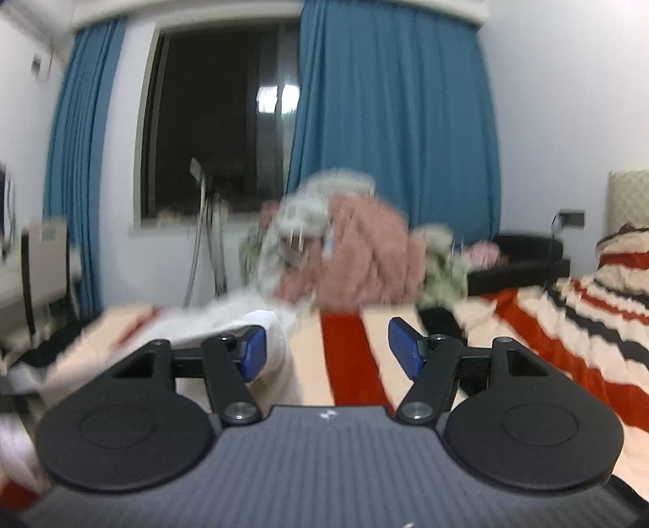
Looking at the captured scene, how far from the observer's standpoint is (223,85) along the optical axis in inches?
66.86

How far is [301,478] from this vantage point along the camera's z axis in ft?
0.133

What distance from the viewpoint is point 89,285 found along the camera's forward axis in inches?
57.71

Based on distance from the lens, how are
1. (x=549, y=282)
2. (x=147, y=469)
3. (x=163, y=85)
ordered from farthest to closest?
(x=163, y=85), (x=549, y=282), (x=147, y=469)

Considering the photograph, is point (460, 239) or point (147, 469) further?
point (460, 239)

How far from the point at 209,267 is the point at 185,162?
2.439 feet

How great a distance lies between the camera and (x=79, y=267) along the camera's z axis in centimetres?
136.9

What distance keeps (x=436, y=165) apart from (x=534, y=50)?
1.060 meters

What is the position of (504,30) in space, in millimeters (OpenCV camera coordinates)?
(1217, -1550, 1390)

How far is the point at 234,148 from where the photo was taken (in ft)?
5.830

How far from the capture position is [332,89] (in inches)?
63.76

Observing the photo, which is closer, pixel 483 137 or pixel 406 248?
pixel 406 248

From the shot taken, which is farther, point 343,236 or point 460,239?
point 460,239

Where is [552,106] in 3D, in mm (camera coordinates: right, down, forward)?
(1269, -836, 1215)

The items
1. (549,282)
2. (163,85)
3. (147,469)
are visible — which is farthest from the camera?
(163,85)

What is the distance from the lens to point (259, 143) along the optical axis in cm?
180.0

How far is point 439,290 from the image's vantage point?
1266 mm

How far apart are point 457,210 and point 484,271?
30.80 inches

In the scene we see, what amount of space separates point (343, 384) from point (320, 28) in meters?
2.023

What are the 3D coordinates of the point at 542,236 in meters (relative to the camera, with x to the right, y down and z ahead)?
(1.206, -0.096, 1.399)

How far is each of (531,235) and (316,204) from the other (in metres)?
1.246

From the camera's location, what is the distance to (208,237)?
1.469 m

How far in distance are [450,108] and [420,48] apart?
488 mm
